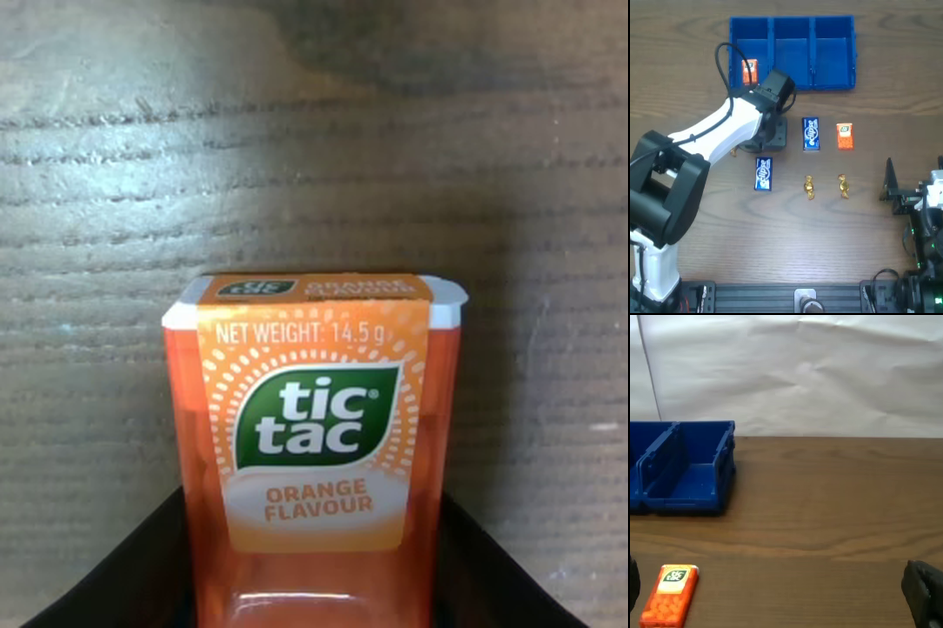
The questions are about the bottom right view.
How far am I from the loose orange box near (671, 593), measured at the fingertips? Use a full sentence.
The distance from the fingertips to the loose orange box near (671, 593) is 205 millimeters.

